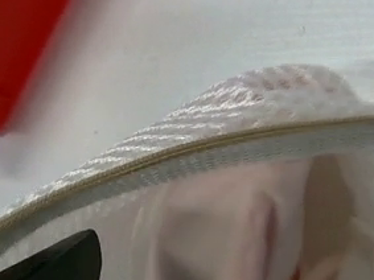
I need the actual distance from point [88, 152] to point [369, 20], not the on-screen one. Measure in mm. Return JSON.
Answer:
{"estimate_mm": 188}
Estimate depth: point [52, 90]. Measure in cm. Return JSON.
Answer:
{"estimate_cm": 36.6}
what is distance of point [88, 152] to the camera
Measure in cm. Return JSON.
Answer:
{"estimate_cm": 33.6}
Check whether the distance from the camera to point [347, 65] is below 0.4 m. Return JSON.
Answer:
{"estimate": true}
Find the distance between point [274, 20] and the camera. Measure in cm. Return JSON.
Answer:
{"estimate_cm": 26.1}
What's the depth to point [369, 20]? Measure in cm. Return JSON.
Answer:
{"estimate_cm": 22.9}
